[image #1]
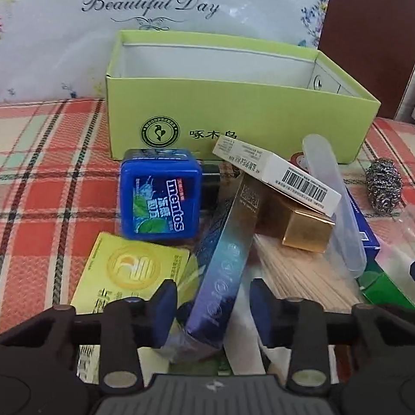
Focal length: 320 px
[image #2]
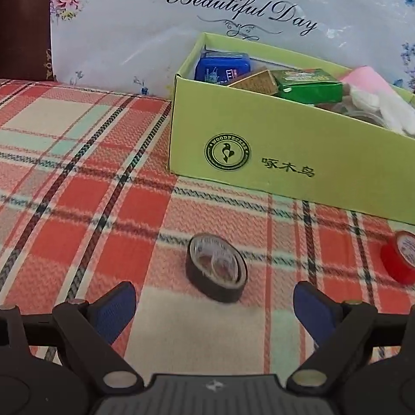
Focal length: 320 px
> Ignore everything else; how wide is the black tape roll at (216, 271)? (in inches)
1.8
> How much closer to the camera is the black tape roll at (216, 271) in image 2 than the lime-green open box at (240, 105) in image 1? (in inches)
3.5
